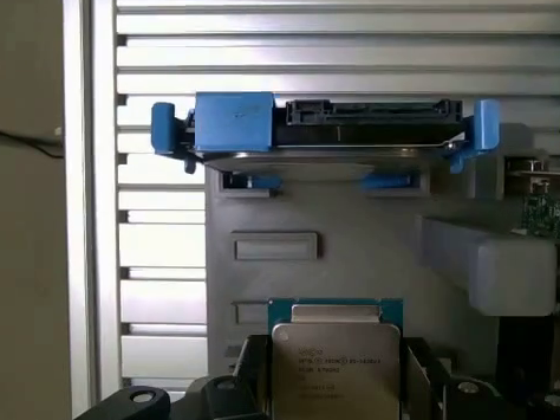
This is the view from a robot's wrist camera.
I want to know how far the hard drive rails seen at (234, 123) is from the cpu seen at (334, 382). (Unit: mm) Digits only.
86
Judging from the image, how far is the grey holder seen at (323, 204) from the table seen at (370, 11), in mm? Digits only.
129
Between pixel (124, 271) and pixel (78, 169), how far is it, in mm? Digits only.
74
